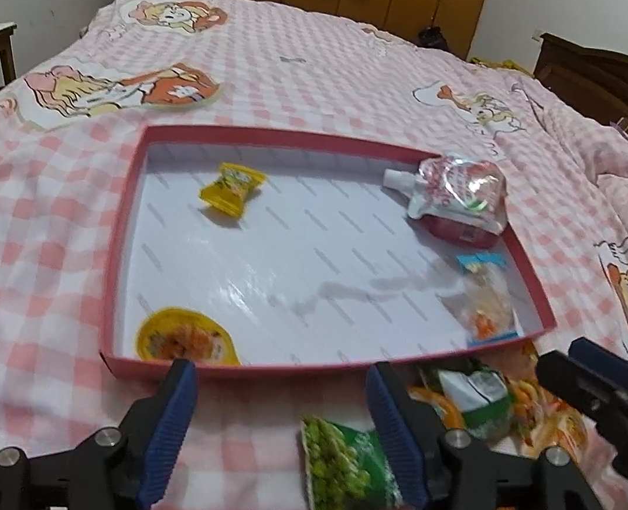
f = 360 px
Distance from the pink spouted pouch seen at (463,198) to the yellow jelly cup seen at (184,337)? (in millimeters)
212 mm
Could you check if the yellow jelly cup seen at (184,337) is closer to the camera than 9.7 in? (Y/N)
Y
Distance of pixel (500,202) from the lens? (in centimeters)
25.1 cm
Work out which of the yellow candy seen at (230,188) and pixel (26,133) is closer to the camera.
the yellow candy seen at (230,188)
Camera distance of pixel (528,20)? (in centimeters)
179.9 cm
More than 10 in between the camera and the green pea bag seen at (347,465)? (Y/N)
N
